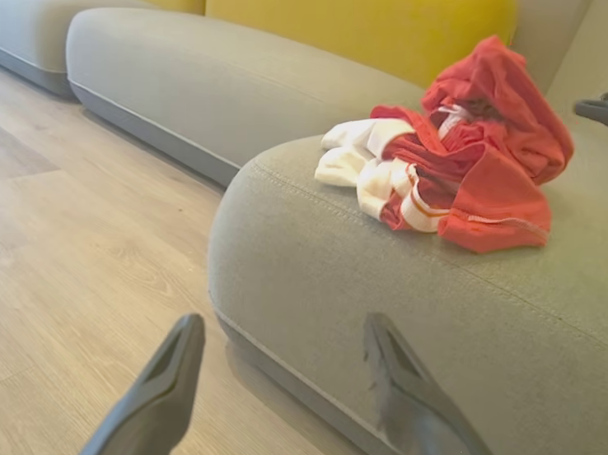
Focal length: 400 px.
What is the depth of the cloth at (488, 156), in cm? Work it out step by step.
True size ~ 19.6 cm
Edge pixels: (380, 220), (557, 117)
Size in the image = sqrt((557 - 380)**2 + (220 - 117)**2) = 205 px
Depth = focal length * true size / size in the image = 400 * 19.6 / 205 = 38.2 cm
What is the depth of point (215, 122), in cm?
103.8
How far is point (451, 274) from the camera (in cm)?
37.3
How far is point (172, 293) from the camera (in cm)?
78.1
